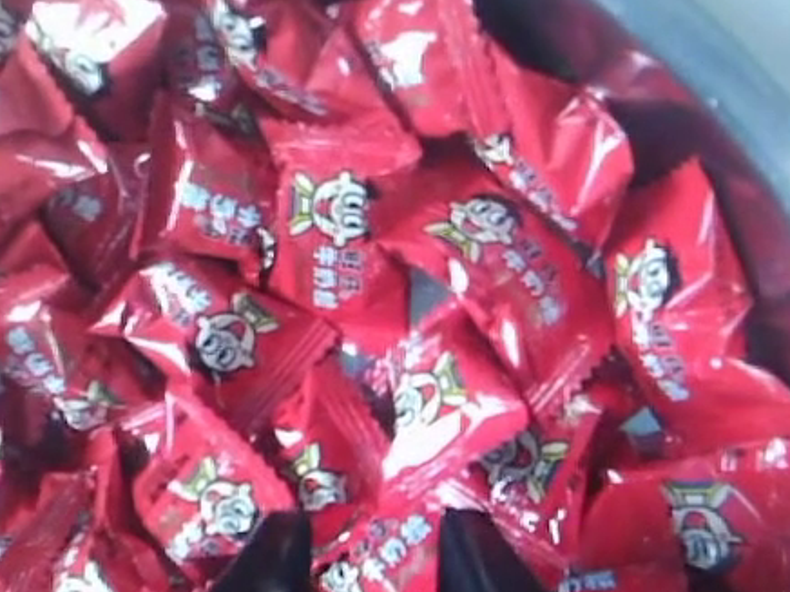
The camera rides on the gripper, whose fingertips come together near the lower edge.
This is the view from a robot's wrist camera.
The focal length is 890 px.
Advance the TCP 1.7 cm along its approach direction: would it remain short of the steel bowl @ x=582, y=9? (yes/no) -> yes
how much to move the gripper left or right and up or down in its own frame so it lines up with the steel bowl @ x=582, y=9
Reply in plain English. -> The alignment correction needed for the steel bowl @ x=582, y=9 in gripper coordinates is 2.9 cm to the right and 7.1 cm up.
